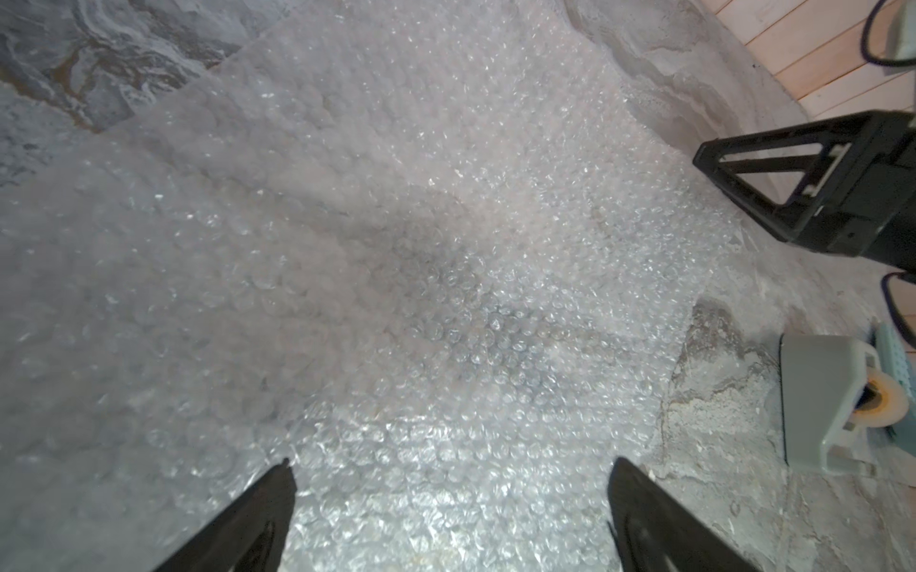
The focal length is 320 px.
What would it take, sideways and vertically, for the arm to point at the bubble wrap at pixel (370,267) in centimetres? Return JSON. Use signs: + is right and up.
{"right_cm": -3.9, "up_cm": 2.7}
How far must the end effector move forward until its tips are level with the bubble wrap at pixel (370,267) in centimetres? Return JSON.
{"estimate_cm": 8.3}
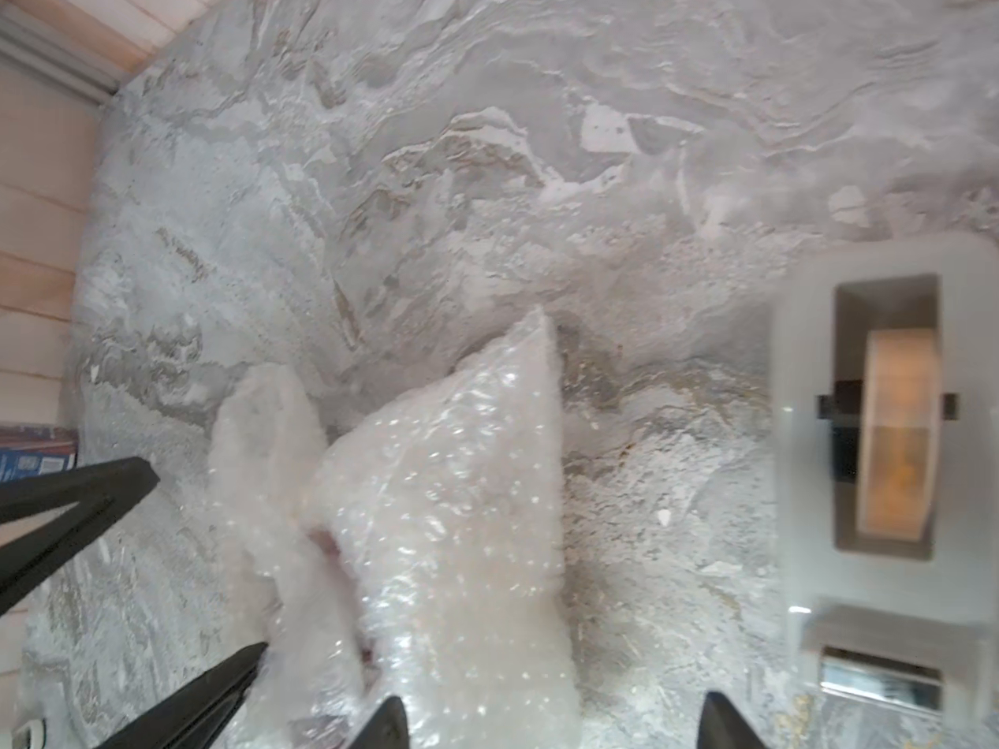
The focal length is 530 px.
How far must the end effector move forward until its tips are level with the bubble wrap at pixel (434,495) in centimetres? Return JSON.
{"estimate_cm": 7.9}
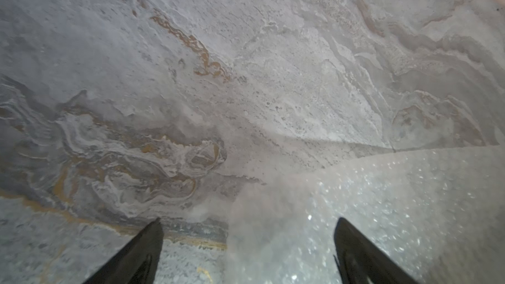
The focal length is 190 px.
How far must the end effector move forward until its tips are level with the bubble wrap at pixel (432,203) in centimetres? Return JSON.
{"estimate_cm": 6.8}
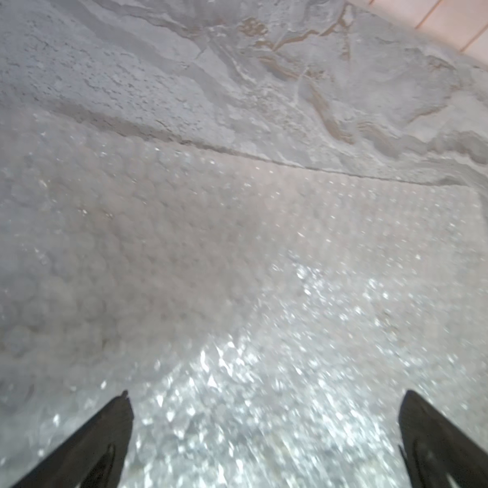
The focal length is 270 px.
How far must the end effector move forward until its tips are level with the bubble wrap at pixel (261,293) in centimetres? Return JSON.
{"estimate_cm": 8.1}
